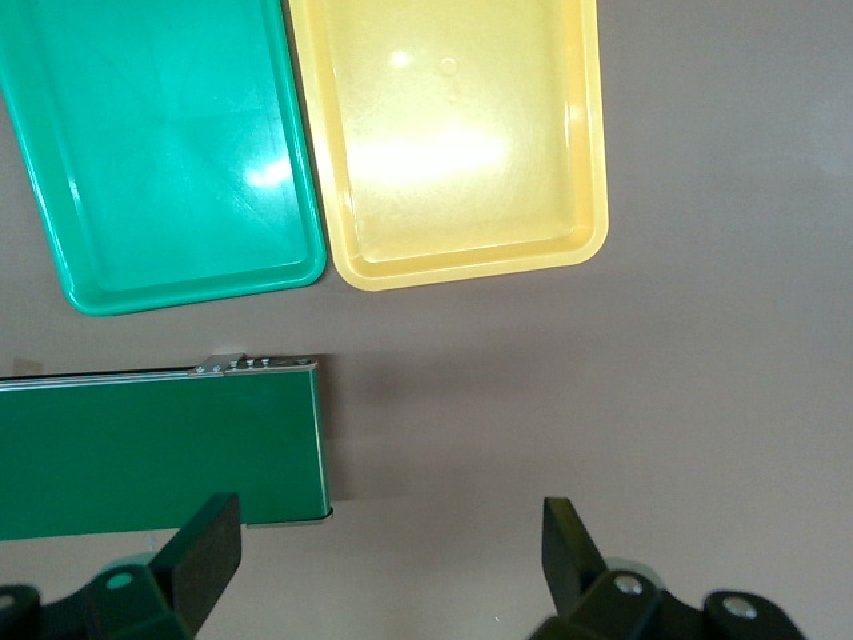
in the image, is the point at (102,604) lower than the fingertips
yes
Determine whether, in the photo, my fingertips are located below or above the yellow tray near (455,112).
below
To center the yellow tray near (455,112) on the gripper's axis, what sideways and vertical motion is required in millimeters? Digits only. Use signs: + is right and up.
(38, 220)
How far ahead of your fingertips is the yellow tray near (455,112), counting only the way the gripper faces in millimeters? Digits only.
353
